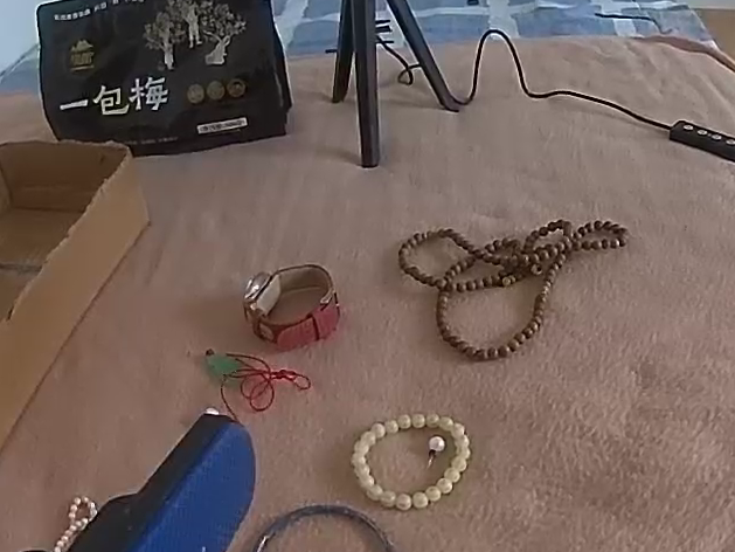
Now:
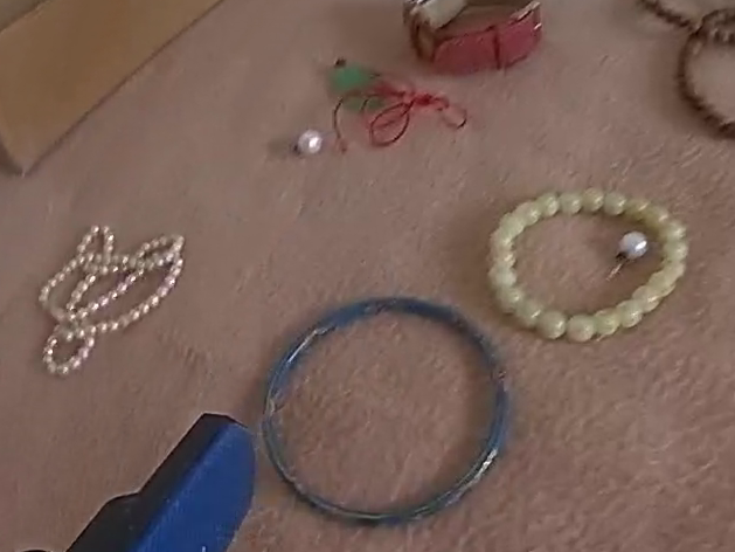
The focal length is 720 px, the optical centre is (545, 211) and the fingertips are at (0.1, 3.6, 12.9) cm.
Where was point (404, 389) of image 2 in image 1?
out of view
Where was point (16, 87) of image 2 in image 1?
out of view
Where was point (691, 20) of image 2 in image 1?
[438, 279]
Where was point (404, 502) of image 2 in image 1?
out of view
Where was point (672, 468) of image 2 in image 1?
out of view
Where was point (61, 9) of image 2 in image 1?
[1, 339]
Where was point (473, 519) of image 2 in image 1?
out of view
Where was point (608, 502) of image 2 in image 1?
out of view
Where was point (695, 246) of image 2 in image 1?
[473, 436]
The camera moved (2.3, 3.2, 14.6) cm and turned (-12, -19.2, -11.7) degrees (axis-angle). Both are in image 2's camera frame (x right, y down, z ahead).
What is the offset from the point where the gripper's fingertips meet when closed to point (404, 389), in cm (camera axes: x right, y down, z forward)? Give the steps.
Same point in image 1: out of view, so can't triangulate
Depth ≈ 19.2 cm
Right of the camera ≈ -3.9 cm
Down from the camera ≈ 4.9 cm
From the fingertips = (right, down, depth) - fingertips = (-3.9, 4.9, 19.2) - (0.1, 3.6, 12.9) = (-4.0, 1.3, 6.3) cm
Between the fingers? no
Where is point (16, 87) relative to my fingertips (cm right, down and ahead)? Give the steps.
Same point in image 1: out of view, so can't triangulate
Depth ≈ 24.3 cm
Right of the camera ≈ -22.6 cm
Down from the camera ≈ -5.3 cm
From the fingertips = (right, down, depth) - fingertips = (-22.6, -5.3, 24.3) - (0.1, 3.6, 12.9) = (-22.7, -8.9, 11.4) cm
Between the fingers? no
